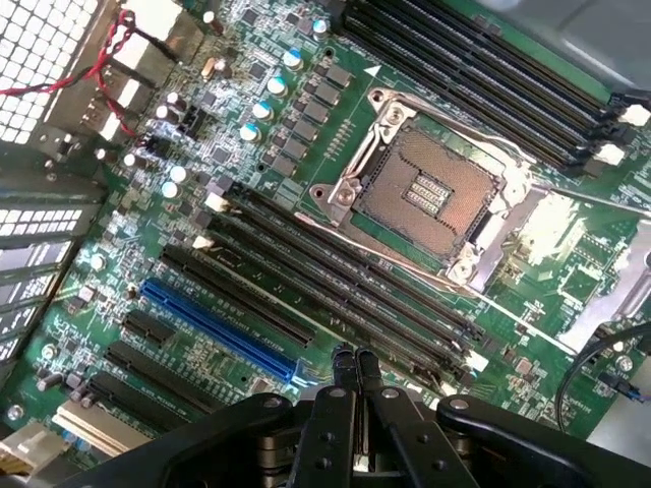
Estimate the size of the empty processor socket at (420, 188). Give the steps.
Physical span: about 5.8 cm
Edge pixels: (379, 165), (479, 223)
Span in the image = sqrt((479 - 379)^2 + (223 - 165)^2) = 116 px
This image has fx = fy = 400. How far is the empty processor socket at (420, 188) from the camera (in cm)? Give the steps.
Depth = focal length * physical span / span in the image = 400 * 5.8 / 116 = 20.0 cm
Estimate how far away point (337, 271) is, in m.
0.203
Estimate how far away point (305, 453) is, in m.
0.079
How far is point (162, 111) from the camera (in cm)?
19.2
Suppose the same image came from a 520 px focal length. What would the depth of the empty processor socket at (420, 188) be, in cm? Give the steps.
Depth = focal length * physical span / span in the image = 520 * 5.8 / 116 = 26.0 cm
